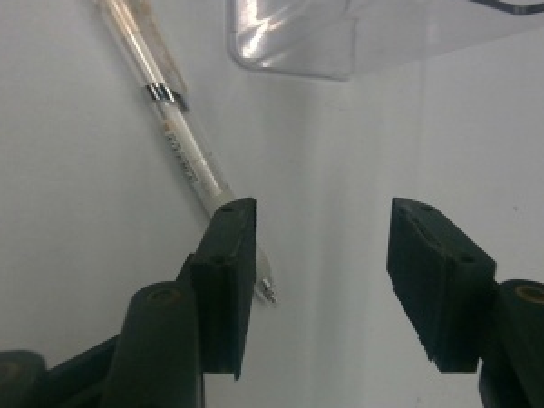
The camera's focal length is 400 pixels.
Q1. How much distance separates the camera from the white tabletop at (13, 263), in centimeters? A rough figure will do.
A1. It's about 13 cm away.

Q2. Guess how far the surface at (73, 267) is from the lens. Report lengths in centimeters. A rough figure will do.
A2. Looks like 13 cm.

Q3. Need depth of the surface at (138, 171) from the camera. Report lengths in centimeters. A rough figure will do.
A3. Roughly 14 cm.

Q4. Is the distance from the camera to the surface at (497, 31) smaller than the distance from the camera to the surface at (249, 167)? Yes or no?
A4. no

